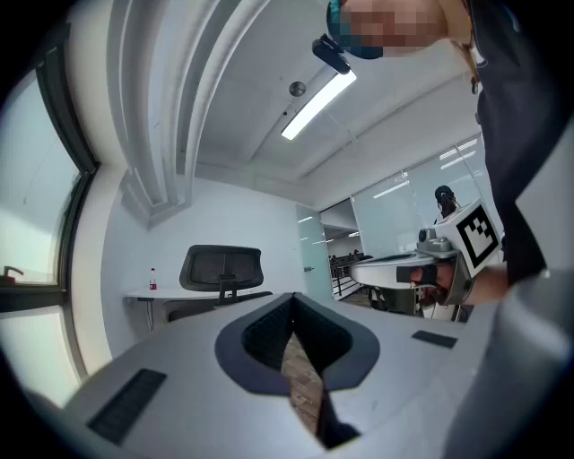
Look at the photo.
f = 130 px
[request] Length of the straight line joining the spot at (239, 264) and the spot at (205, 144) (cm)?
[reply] That's roughly 268.7 cm.
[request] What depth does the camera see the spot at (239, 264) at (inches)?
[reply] Looks like 20.0 in.
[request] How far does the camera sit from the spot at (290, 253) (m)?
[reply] I'd estimate 2.497 m.
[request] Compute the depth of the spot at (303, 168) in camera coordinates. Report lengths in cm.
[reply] Roughly 317.6 cm from the viewpoint.
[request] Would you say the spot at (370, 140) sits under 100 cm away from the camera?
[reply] no
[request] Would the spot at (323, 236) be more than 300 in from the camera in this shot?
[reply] no
